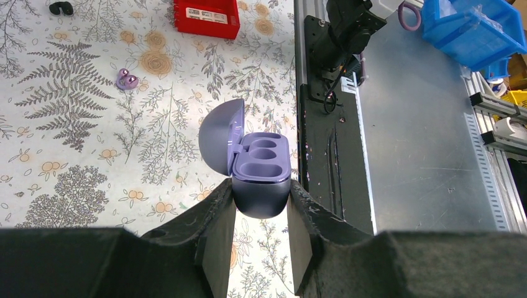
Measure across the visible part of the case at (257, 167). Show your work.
Actual size ≈ 5.6 cm
Edge pixels: (216, 107), (284, 205)
Size in the image = √((284 - 216)² + (205 - 107)²) = 119 px
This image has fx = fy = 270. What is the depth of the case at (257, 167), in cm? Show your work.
Distance = focal length × actual size / size in the image = 270 × 5.6 / 119 = 12.7 cm
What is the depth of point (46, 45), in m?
0.34
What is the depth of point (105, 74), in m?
0.36
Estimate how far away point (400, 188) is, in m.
0.49
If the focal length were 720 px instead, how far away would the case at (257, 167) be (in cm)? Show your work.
Distance = focal length × actual size / size in the image = 720 × 5.6 / 119 = 33.9 cm
